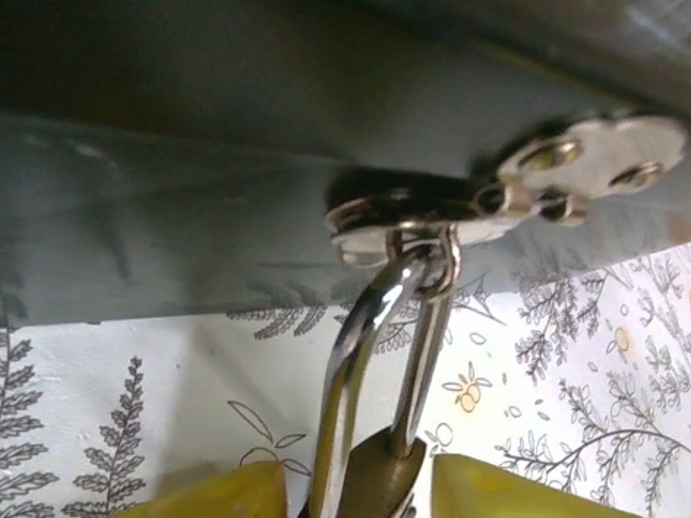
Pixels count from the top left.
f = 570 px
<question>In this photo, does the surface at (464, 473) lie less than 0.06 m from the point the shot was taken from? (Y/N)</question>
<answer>N</answer>
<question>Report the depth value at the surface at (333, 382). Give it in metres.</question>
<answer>0.070</answer>
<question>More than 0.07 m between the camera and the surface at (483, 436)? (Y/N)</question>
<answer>Y</answer>
